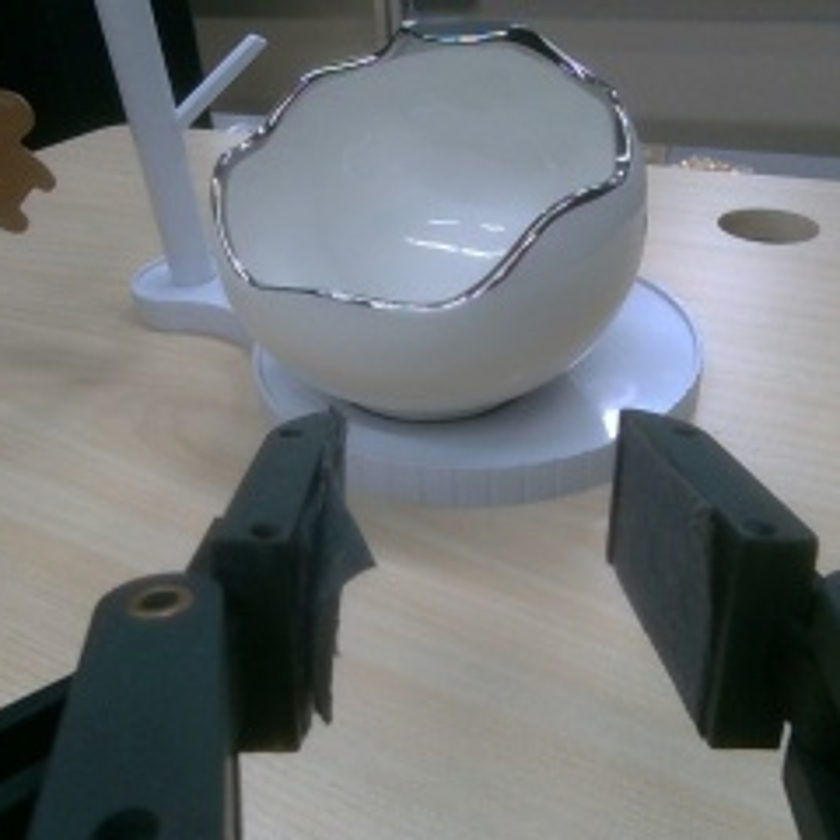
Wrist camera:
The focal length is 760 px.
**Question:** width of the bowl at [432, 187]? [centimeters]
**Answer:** 12.1 cm

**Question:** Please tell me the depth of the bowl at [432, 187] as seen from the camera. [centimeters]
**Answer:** It's 28.2 cm away.

